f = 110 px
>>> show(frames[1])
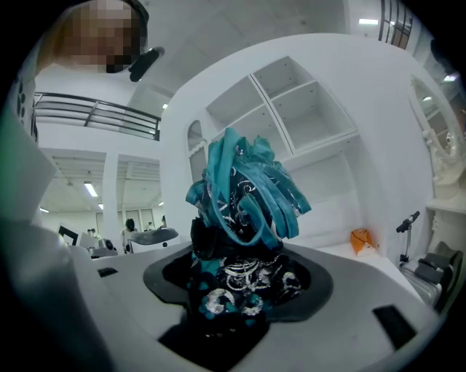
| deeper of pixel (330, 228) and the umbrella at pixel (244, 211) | Pixel (330, 228). |
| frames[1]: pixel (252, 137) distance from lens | 0.79 metres. |
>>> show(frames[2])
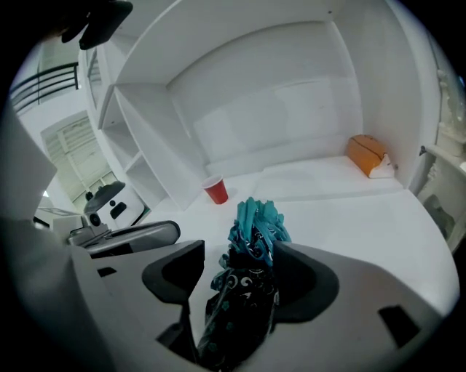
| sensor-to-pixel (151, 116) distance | 0.31 metres. |
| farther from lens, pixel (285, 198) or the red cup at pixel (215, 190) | The red cup at pixel (215, 190). |
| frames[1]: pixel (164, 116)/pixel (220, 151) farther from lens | Pixel (164, 116). |
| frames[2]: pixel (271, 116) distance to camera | 0.34 metres. |
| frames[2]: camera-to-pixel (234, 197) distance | 0.38 metres. |
